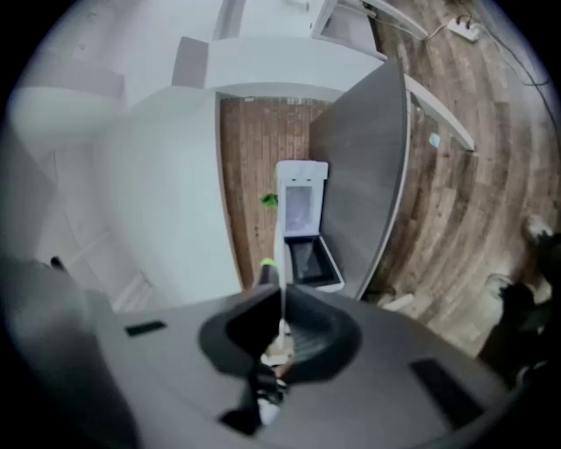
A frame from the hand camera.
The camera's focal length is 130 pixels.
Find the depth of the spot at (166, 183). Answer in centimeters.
Approximately 81.5 cm
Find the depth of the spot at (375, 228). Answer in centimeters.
Approximately 33.7 cm
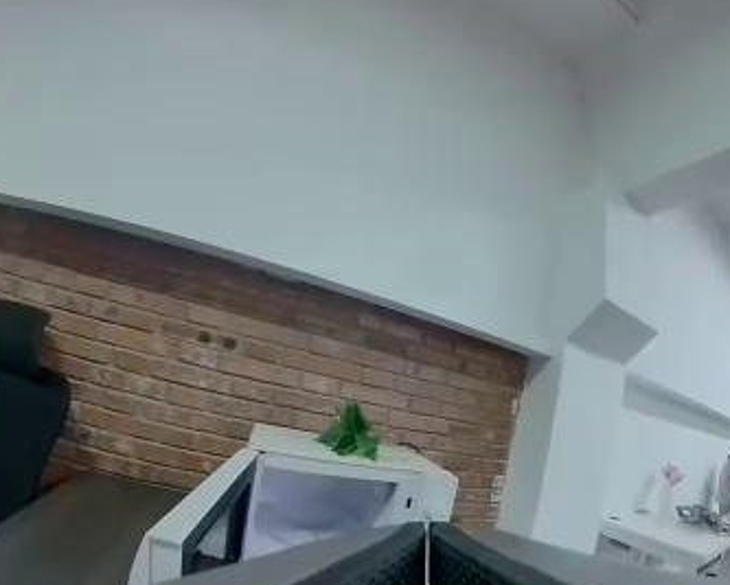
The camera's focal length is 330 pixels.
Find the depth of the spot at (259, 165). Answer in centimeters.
Approximately 93.5 cm
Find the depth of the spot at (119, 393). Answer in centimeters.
Approximately 80.4 cm
